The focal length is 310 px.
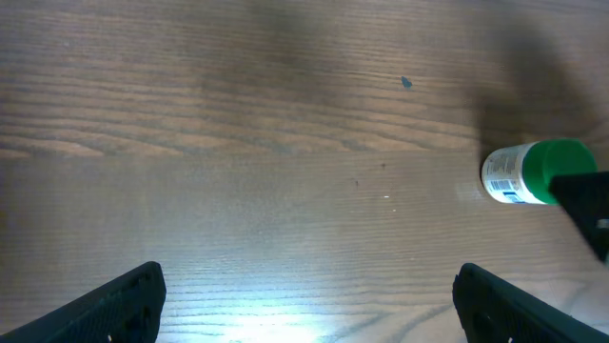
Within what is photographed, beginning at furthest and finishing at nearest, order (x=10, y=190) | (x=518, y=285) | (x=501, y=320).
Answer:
(x=518, y=285), (x=10, y=190), (x=501, y=320)

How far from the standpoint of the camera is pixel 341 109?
347mm

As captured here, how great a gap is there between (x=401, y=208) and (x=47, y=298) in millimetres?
357

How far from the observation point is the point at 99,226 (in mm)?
290

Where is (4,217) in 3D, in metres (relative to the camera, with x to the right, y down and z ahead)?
(-0.272, 0.041, 0.275)

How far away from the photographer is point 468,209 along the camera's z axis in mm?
368

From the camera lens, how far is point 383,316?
1.105ft

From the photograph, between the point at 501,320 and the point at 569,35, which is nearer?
the point at 501,320

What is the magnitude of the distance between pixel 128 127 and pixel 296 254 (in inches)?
8.30

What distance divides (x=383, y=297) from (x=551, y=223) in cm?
24.4

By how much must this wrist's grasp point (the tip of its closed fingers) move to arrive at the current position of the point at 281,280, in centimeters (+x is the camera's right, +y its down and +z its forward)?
(-2.6, 7.8, 22.3)

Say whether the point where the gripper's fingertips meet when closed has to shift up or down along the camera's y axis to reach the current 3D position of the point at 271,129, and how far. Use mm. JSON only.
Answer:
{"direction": "up", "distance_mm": 79}

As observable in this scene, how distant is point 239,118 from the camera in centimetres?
32.4

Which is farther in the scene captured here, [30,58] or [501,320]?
[30,58]

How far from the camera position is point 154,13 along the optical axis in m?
0.316

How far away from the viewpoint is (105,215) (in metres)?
0.291

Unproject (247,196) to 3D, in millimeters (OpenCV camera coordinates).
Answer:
(-61, 25, 319)

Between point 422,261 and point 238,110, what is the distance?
0.869 feet

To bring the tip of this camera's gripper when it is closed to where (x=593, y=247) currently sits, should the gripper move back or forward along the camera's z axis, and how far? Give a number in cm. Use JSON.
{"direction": "forward", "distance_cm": 11.5}

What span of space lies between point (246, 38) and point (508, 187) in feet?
1.069

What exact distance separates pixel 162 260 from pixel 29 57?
230 millimetres

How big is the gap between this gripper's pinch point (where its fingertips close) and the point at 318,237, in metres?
0.237

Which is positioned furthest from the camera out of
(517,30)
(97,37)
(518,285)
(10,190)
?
(517,30)

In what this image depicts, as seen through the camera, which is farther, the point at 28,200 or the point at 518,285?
the point at 518,285

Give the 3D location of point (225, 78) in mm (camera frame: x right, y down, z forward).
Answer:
(-86, -98, 325)

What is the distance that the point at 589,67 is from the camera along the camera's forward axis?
0.425 meters

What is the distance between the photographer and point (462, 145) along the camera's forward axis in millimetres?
374
